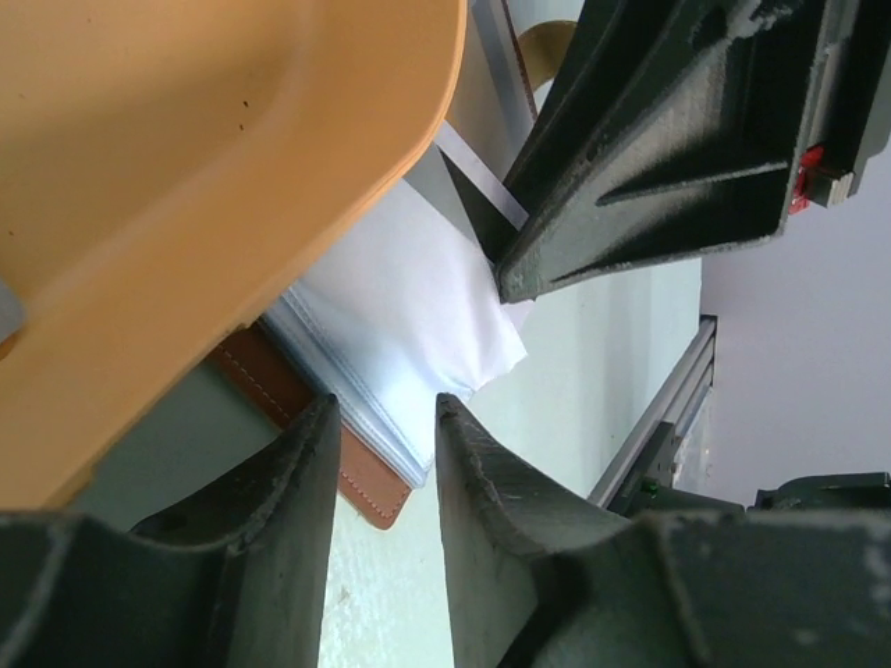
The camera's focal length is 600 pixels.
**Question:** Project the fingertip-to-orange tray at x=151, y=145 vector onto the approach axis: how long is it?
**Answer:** 1.6 centimeters or so.

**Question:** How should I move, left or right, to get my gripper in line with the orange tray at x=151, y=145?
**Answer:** It's left for the orange tray at x=151, y=145.

